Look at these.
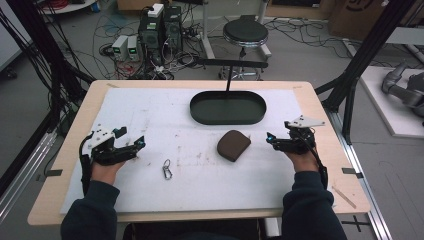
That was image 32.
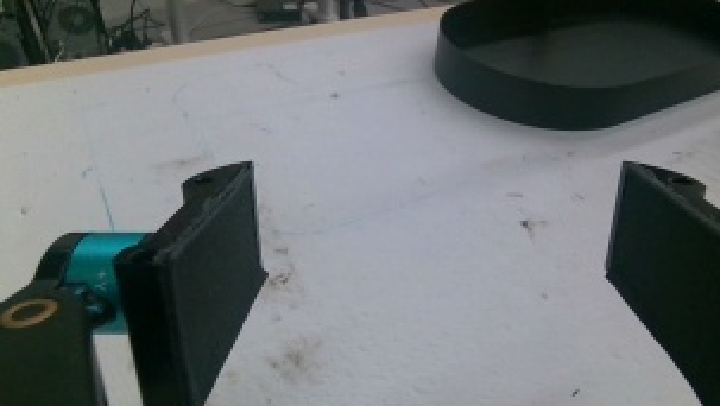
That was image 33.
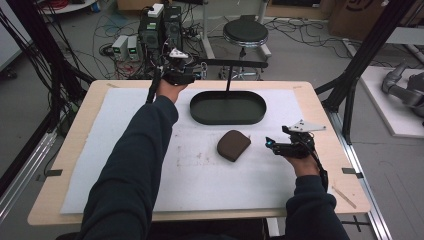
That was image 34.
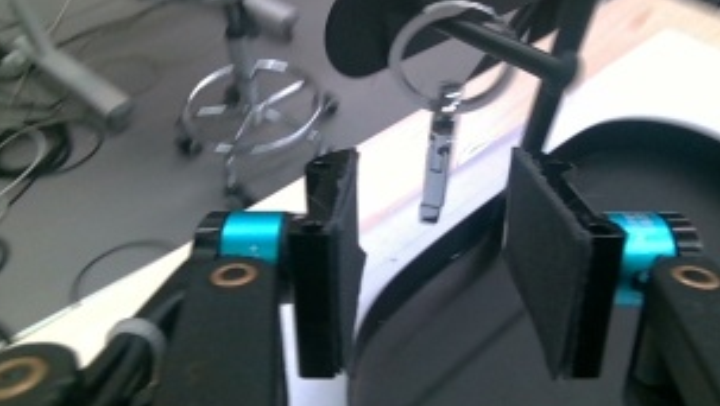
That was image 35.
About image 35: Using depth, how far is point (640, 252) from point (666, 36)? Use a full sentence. The Euclidean distance from point (640, 252) to point (666, 36) measures 46.2 cm.
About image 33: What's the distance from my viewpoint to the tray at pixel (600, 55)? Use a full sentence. The distance from the camera to the tray at pixel (600, 55) is 40.8 cm.
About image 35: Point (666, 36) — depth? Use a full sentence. Along the camera's viewing axis, point (666, 36) is 44.3 cm out.
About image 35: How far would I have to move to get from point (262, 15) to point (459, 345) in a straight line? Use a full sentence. Measured point to point, point (262, 15) and point (459, 345) are 154.1 cm apart.
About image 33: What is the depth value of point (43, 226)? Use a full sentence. The distance between the lens and point (43, 226) is 23.6 cm.
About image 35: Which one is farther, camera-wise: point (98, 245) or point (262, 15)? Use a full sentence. As for point (98, 245) and point (262, 15), the farther away is point (262, 15).
